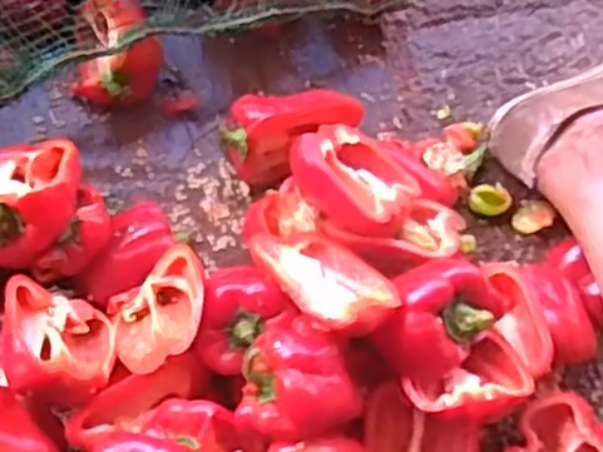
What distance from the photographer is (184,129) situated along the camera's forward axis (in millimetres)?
784

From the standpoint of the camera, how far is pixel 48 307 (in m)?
0.63

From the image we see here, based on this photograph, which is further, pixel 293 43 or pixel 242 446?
pixel 293 43

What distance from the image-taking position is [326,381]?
0.59 meters

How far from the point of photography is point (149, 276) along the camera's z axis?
65.4 cm

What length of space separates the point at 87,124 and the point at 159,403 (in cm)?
28.5

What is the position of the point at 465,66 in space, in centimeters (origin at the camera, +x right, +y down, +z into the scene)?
(16.1, -16.1, 90.0)

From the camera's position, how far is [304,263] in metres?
0.65

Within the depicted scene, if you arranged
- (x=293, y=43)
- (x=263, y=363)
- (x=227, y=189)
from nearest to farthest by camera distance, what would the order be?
(x=263, y=363), (x=227, y=189), (x=293, y=43)

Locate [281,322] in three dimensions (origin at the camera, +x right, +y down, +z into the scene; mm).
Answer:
(-17, 72, 638)

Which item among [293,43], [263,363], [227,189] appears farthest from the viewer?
[293,43]

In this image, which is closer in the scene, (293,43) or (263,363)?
(263,363)

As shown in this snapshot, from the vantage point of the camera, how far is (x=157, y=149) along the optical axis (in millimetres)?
771

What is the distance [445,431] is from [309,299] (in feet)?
0.50

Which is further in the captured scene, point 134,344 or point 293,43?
point 293,43

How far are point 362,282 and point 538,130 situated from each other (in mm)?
252

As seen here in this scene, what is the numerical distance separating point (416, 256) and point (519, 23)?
14.51 inches

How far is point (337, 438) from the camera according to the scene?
24.15 inches

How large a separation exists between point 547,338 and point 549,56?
0.35 metres

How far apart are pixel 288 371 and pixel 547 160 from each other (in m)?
0.34

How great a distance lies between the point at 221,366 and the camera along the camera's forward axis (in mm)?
638

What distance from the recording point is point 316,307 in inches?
24.29

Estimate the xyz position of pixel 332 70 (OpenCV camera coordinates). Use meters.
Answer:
(0.028, -0.153, 0.848)
